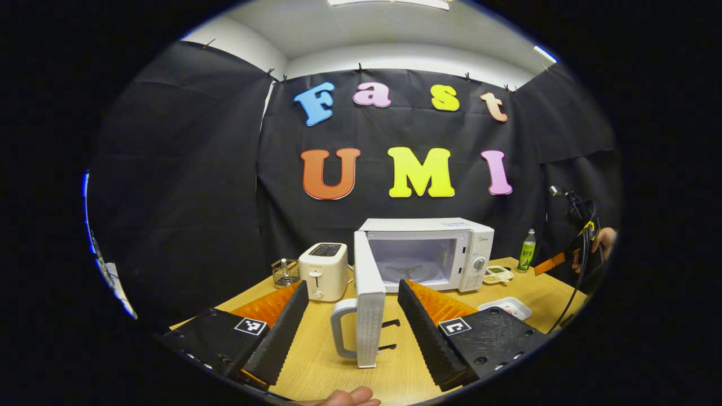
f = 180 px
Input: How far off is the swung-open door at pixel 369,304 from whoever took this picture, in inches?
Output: About 5.9 inches
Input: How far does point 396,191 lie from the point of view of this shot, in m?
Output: About 0.868 metres
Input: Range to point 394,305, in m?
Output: About 0.422 metres
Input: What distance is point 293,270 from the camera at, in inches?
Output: About 20.4 inches
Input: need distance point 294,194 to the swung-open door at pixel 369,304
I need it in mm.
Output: About 826 millimetres
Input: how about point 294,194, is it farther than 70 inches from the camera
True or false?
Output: False
